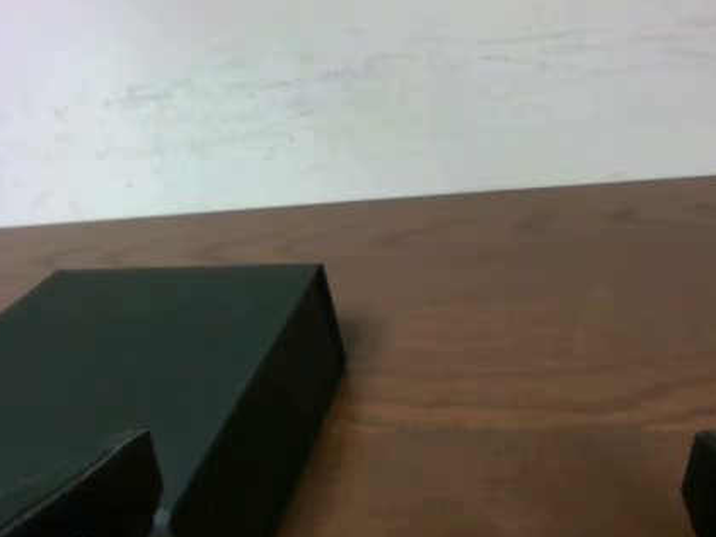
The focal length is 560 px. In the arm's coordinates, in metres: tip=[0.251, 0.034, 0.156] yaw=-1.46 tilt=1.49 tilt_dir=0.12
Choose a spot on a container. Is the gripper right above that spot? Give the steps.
Container: at (133, 387)
Where the gripper would land: below the picture
Gap right in the picture ≈ -0.152 m
Gap up in the picture ≈ 0.137 m
Picture right, in the arm's axes = (cos(yaw), sin(yaw)) = (cos(-1.46), sin(-1.46)) = (0.111, -0.994)
Picture up, in the arm's axes = (-sin(yaw), cos(yaw)) = (0.994, 0.111)
Move = gap right · picture right + gap up · picture up = -0.152 · (0.111, -0.994) + 0.137 · (0.994, 0.111) = (0.119, 0.166) m
Target = tip + move = (0.251, 0.034) + (0.119, 0.166) = (0.370, 0.200) m
Distance to move = √(0.119² + 0.166²) = 0.204 m
Lined up (within 0.02 m)? 0.204 ≥ 0.02, so no
